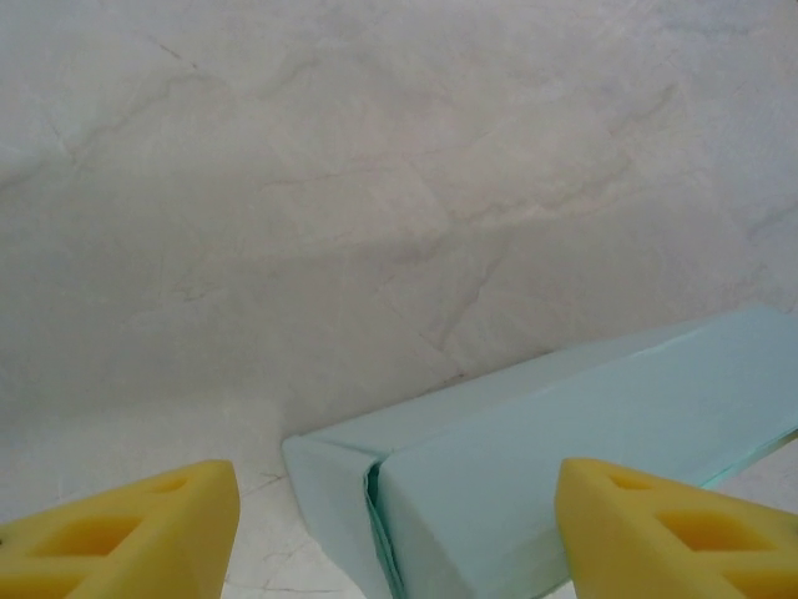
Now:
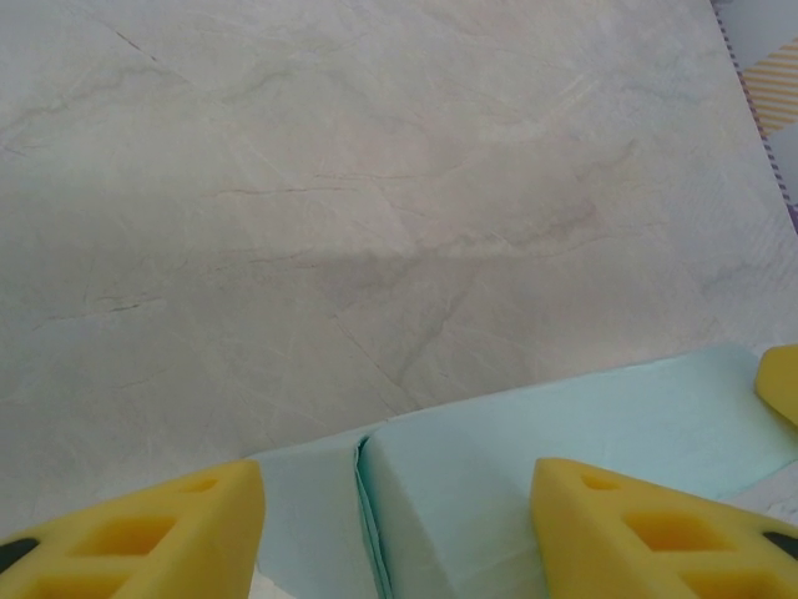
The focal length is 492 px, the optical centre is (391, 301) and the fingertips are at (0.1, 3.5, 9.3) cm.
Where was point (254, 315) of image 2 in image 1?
[305, 295]
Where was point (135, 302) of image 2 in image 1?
[201, 292]
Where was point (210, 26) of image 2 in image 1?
[241, 26]
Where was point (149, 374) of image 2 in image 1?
[219, 355]
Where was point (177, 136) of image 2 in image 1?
[222, 137]
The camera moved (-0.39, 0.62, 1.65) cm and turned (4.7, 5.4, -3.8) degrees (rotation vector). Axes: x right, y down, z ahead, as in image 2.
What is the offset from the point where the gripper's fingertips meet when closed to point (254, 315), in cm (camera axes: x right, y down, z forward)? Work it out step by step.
In image 1: (305, 295)
Lens distortion: small
Corrected for the turn = (305, 295) rotated by (-4.7, -5.4, 3.8) degrees = (255, 328)
Parallax in y = 328 - 315 = 13 px
Pixels from centre = 328 - 301 = 27 px
Depth = (focal length × move down - pixels from centre × move ahead) / parallax = (492 × 0.62 - 27 × 1.65) / 13 = (305.04 - 44.55) / 13 = 260.49 / 13 = 20.0 cm
Right of the camera = (x - centre x) × depth / focal length = (254 - 391) × 20.0 / 492 = -5.6 cm
Down from the camera = (y - centre y) × depth / focal length = (315 - 301) × 20.0 / 492 = 0.6 cm
Offset = (right, down, depth) - fingertips = (-5.6, 0.6, 20.0) - (0.1, 3.5, 9.3) = (-5.7, -2.9, 10.7) cm
Is that point where the fingertips would close? no
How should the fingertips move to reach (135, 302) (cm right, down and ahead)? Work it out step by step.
In image 1: (201, 292)
Lens distortion: small
Corrected for the turn = (201, 292) rotated by (-4.7, -5.4, 3.8) degrees = (145, 318)
Parallax in y = 318 - 302 = 16 px
Pixels from centre = 318 - 301 = 17 px
Depth = (focal length × move down - pixels from centre × move ahead) / parallax = (492 × 0.62 - 17 × 1.65) / 16 = (305.04 - 28.05) / 16 = 276.99 / 16 = 17.3 cm
Right of the camera = (x - centre x) × depth / focal length = (135 - 391) × 17.3 / 492 = -9.0 cm
Down from the camera = (y - centre y) × depth / focal length = (302 - 301) × 17.3 / 492 = 0.0 cm
Offset = (right, down, depth) - fingertips = (-9.0, 0.0, 17.3) - (0.1, 3.5, 9.3) = (-9.1, -3.5, 8.0) cm
Is that point where the fingertips would close? no
